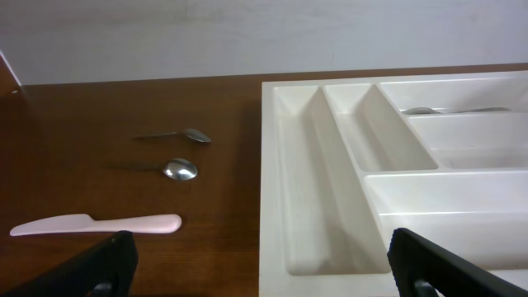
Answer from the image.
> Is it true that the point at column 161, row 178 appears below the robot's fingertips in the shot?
No
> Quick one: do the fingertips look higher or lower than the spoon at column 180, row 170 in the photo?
Lower
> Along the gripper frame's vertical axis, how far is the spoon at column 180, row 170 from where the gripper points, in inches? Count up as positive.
-3.7
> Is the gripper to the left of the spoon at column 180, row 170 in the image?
No
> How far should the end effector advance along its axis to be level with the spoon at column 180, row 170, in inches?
8.3
